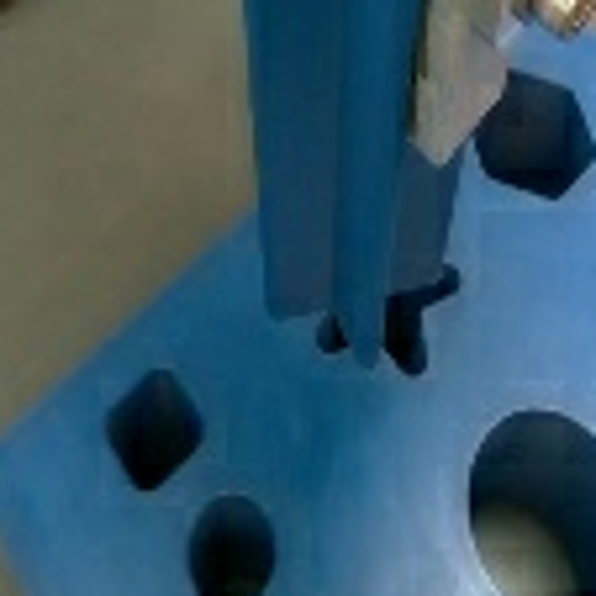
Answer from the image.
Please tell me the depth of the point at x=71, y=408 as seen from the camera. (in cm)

23.0

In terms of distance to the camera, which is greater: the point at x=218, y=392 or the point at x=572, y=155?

point at x=572, y=155

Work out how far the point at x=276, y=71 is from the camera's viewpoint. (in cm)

13.8

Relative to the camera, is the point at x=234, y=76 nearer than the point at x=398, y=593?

no

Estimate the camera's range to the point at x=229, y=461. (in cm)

22.4

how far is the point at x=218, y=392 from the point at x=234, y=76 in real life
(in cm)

14.5

